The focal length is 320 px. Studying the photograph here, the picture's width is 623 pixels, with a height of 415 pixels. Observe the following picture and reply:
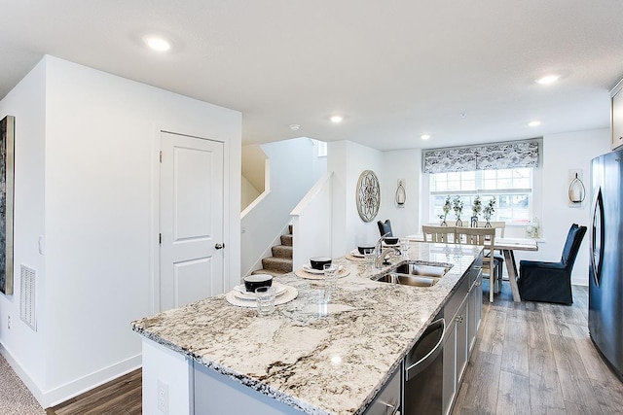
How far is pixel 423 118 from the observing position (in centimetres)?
378

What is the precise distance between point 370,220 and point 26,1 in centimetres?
508

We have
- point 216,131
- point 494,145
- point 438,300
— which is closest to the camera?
point 438,300

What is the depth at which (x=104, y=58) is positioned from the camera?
2.16m

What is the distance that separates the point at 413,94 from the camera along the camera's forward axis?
9.64 ft

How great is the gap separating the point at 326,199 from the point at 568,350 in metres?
3.32

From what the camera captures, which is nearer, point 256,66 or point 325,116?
point 256,66

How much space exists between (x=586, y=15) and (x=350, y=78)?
1.42 metres

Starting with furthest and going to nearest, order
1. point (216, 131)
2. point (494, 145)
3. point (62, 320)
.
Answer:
point (494, 145) > point (216, 131) > point (62, 320)

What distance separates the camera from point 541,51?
2.08 m

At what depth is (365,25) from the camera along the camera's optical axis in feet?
5.83

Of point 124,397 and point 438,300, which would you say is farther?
point 124,397

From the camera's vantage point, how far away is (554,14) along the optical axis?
1662mm

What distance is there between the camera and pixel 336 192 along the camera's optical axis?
5164mm

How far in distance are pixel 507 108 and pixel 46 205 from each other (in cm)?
415

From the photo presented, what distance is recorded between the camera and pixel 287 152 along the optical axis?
587 cm

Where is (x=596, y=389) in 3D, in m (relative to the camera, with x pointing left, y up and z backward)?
(-2.00, -1.28, -2.25)

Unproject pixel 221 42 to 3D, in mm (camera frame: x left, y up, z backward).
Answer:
(553, 1016, -1964)

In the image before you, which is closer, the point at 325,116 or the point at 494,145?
the point at 325,116

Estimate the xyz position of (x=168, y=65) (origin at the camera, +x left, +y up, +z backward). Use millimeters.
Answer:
(1017, 1013, -2281)

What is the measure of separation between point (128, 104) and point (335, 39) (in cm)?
170

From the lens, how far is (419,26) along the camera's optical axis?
1787 mm

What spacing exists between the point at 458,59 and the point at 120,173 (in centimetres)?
261
